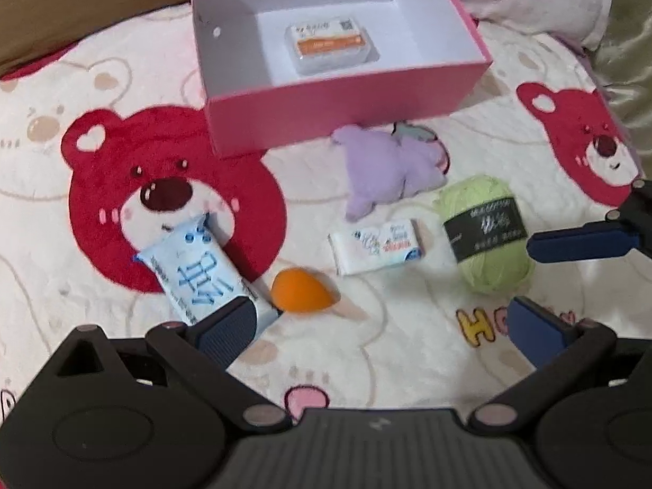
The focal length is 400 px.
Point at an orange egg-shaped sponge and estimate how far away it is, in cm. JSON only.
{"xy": [300, 290], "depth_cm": 32.6}
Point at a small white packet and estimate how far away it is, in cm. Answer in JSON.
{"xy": [378, 245], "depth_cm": 36.9}
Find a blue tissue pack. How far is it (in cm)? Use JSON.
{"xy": [199, 274], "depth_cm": 31.1}
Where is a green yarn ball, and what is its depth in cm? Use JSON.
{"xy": [484, 234], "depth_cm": 35.0}
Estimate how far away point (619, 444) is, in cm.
4.4
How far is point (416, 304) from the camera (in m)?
0.37
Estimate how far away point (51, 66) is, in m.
0.34
